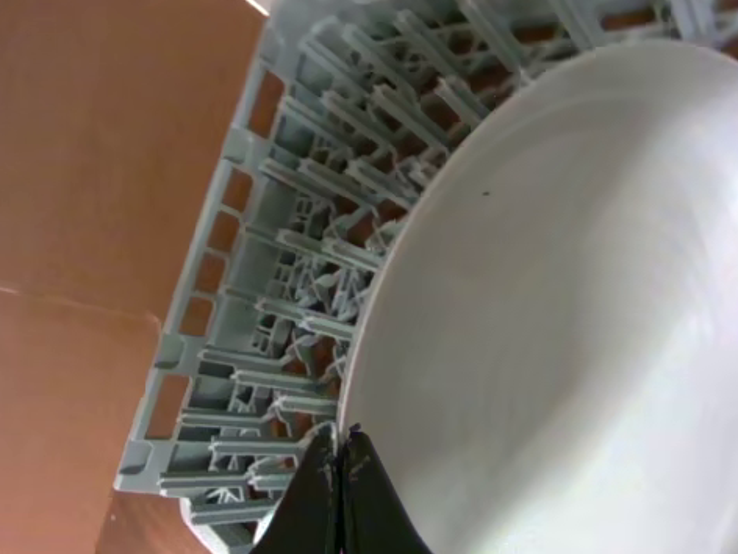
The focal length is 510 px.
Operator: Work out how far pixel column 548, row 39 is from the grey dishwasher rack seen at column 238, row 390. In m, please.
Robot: Just about 0.372 m.
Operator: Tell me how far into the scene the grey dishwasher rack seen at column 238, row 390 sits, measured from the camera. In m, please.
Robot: About 0.461 m.
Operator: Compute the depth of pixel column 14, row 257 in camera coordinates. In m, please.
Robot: The camera is 0.494 m from pixel column 14, row 257.
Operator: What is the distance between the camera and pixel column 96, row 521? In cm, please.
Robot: I'd estimate 61.4 cm.
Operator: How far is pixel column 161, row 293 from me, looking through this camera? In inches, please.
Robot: 23.6 in from the camera.
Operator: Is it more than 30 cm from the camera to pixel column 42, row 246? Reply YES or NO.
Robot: YES.
